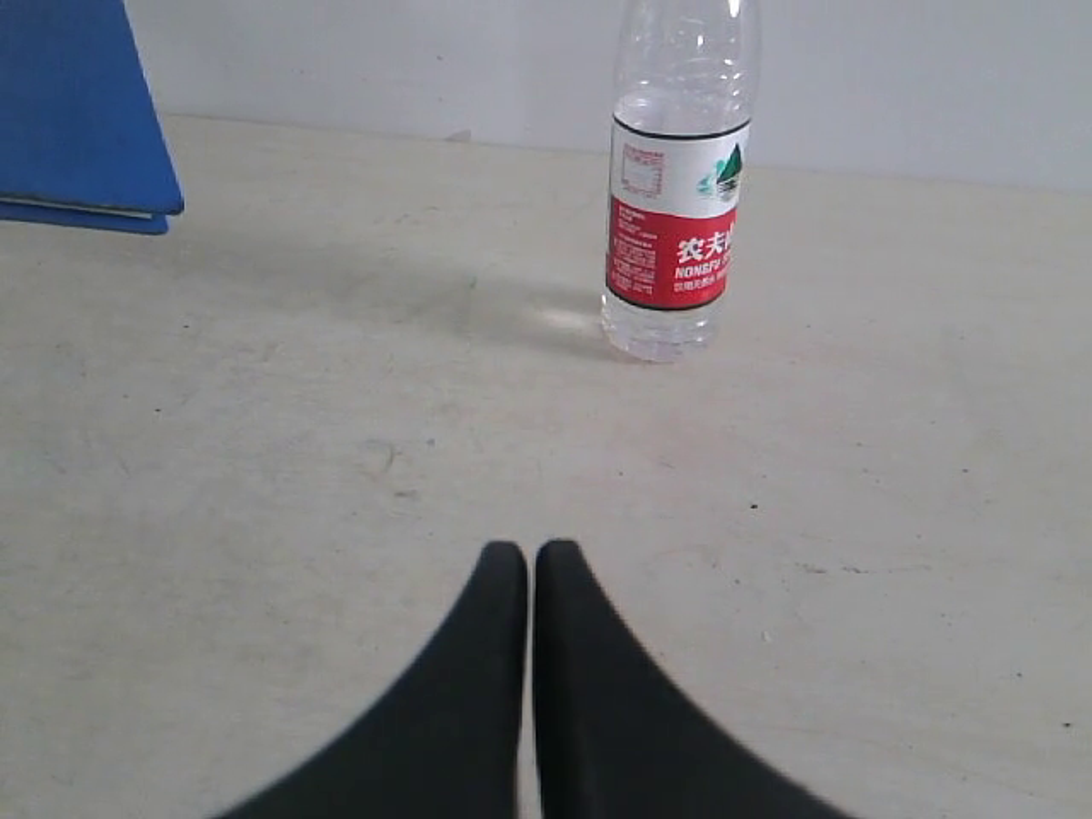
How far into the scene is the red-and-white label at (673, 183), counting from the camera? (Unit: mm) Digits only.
377
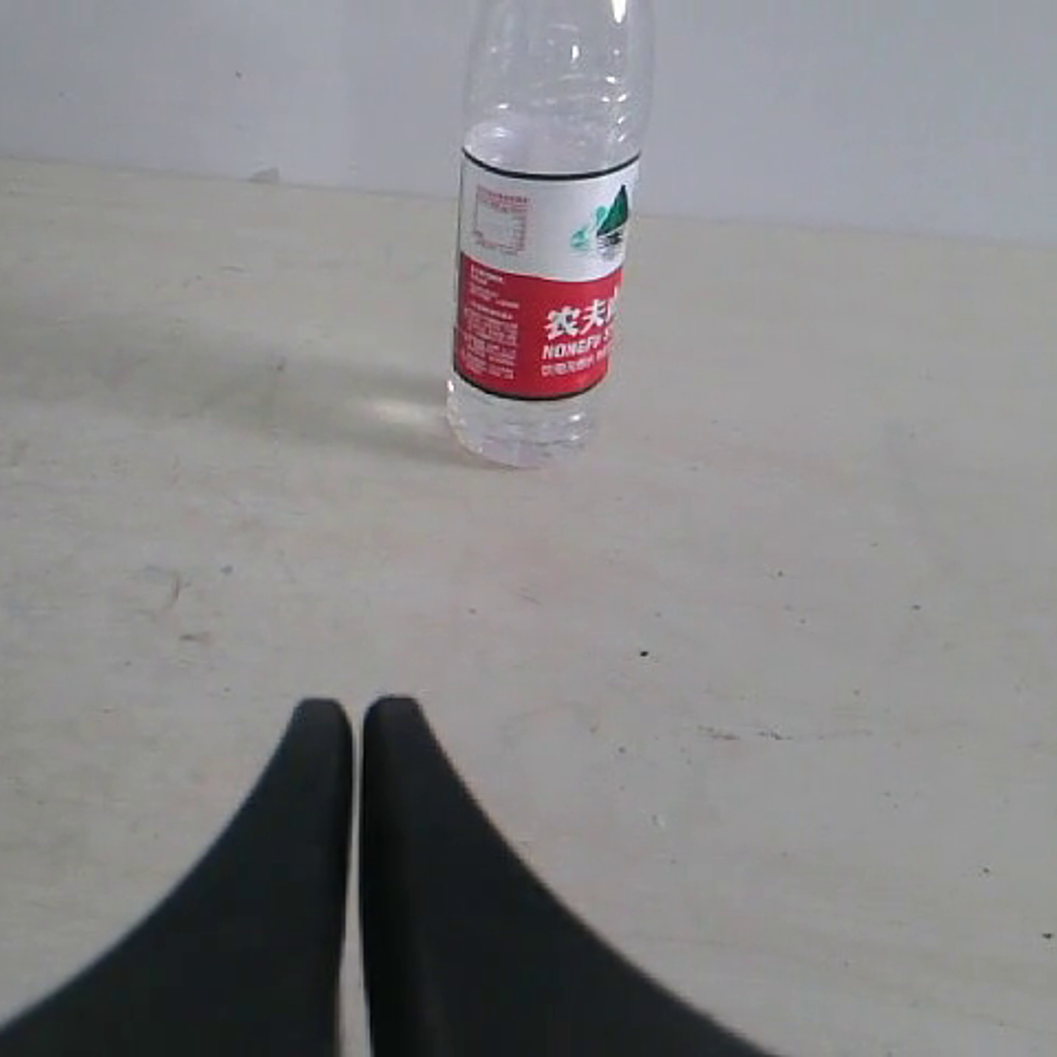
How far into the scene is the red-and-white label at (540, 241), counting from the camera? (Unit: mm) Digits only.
378
